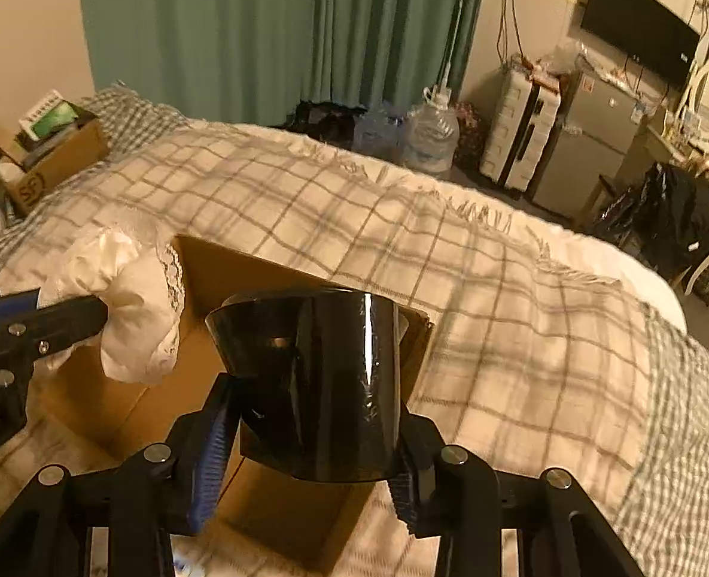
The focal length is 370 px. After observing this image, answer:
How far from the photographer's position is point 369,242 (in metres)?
0.432

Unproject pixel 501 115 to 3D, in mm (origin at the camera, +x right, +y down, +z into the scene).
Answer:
(733, -814, 1526)

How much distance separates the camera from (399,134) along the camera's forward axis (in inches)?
63.71

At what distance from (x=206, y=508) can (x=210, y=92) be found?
1389 mm

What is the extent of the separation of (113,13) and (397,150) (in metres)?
1.333

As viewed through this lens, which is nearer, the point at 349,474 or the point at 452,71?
the point at 349,474

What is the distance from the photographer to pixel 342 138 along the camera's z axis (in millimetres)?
1860

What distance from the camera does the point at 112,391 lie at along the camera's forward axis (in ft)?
0.837

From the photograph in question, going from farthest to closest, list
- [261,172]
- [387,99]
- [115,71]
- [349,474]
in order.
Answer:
[387,99]
[115,71]
[261,172]
[349,474]

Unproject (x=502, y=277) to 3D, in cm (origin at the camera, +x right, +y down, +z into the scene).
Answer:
(17.9, -1.3, 41.5)

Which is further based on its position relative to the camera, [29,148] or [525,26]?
[525,26]

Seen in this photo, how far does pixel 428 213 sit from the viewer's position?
491mm

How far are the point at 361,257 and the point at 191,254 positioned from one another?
7.57 inches

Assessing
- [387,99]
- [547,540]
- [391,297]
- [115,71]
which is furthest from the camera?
[387,99]

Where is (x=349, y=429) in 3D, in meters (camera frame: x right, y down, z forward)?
(0.000, 0.034, 0.084)

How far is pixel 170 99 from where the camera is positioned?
96.5cm

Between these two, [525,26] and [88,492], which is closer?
[88,492]

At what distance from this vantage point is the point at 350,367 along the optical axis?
0.086 metres

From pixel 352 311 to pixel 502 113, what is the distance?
180.8cm

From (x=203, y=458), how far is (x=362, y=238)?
37.5cm

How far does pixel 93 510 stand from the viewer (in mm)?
56

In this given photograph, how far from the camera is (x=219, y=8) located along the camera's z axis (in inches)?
35.93

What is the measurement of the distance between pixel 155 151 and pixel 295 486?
1.674 feet
